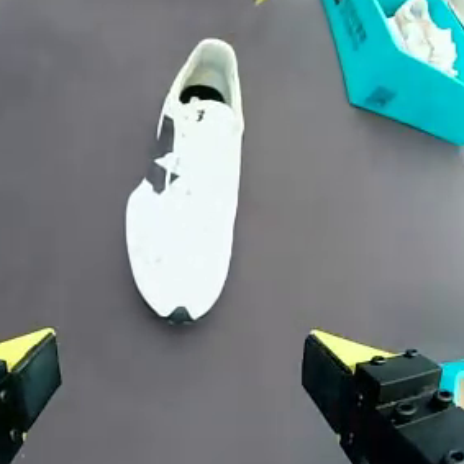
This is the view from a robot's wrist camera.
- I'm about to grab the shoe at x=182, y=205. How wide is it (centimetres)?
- 9.0 centimetres
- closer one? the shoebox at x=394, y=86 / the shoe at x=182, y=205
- The shoe
